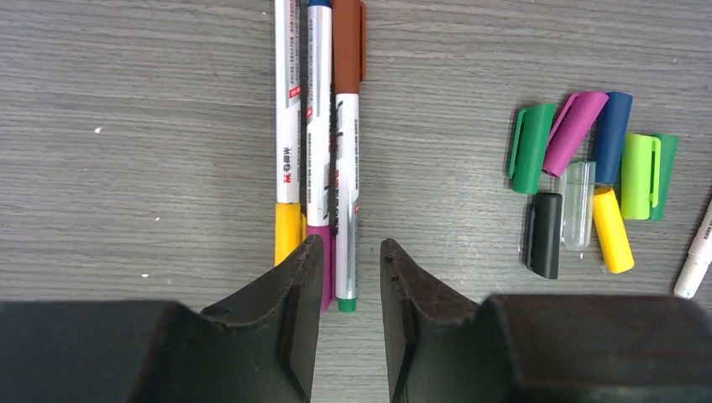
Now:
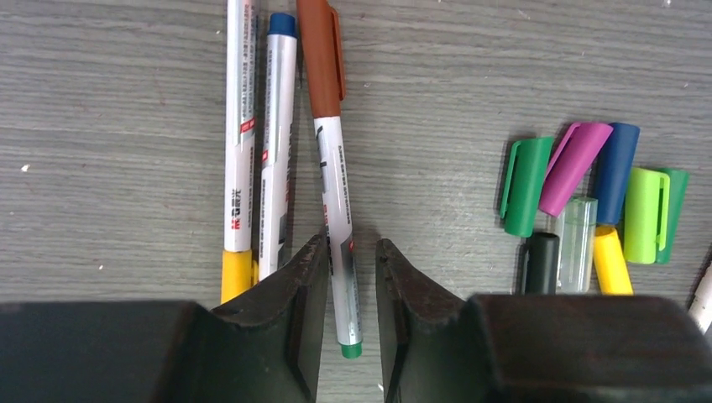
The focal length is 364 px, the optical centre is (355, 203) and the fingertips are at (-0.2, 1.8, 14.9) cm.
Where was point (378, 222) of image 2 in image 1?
[399, 181]
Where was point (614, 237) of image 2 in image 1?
[611, 195]
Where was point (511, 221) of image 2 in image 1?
[518, 181]
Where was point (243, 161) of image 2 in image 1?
[291, 123]
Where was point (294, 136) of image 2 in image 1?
[331, 104]
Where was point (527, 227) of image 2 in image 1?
[533, 187]
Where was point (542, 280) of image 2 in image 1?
[547, 237]
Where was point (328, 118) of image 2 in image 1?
[348, 94]
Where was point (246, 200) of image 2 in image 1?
[295, 157]
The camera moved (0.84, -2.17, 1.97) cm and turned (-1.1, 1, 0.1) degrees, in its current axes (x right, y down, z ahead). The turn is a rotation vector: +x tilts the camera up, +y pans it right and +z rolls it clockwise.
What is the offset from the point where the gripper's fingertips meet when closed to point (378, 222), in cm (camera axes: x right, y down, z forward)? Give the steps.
Match in image 1: (399, 181)
Lens distortion: small
With the camera's turn undone = (399, 181) rotated by (1.1, -1, -0.1) degrees = (393, 174)
Shift in y = 174 − 222 = -48 px
Pixels from centre = 174 − 203 = -29 px
Depth = (focal length × move down − pixels from centre × move ahead) ÷ shift = (364 × (-2.17) − (-29) × 1.97) ÷ (-48) = (-789.88 − (-57.13)) ÷ (-48) = -732.75 ÷ (-48) = 15.3 cm
Right of the camera = (x − centre x) × depth ÷ focal length = (378 − 355) × 15.3 ÷ 364 = 1.0 cm
Down from the camera = (y − centre y) × depth ÷ focal length = (222 − 203) × 15.3 ÷ 364 = 0.8 cm
From the fingertips = (right, down, depth) − fingertips = (1.0, 0.8, 15.3) − (-0.2, 1.8, 14.9) = (1.2, -1.0, 0.4) cm
Between the fingers? maybe
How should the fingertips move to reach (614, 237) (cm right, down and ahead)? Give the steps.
Match in image 1: (611, 195)
Lens distortion: small
With the camera's turn undone = (611, 195) rotated by (1.1, -1, -0.1) degrees = (602, 188)
Shift in y = 188 − 237 = -49 px
Pixels from centre = 188 − 203 = -15 px
Depth = (focal length × move down − pixels from centre × move ahead) ÷ shift = (364 × (-2.17) − (-15) × 1.97) ÷ (-49) = (-789.88 − (-29.55)) ÷ (-49) = -760.33 ÷ (-49) = 15.5 cm
Right of the camera ≈ 11.2 cm
Down from the camera ≈ 1.4 cm
From the fingertips = (right, down, depth) − fingertips = (11.2, 1.4, 15.5) − (-0.2, 1.8, 14.9) = (11.4, -0.4, 0.6) cm
Between the fingers? no
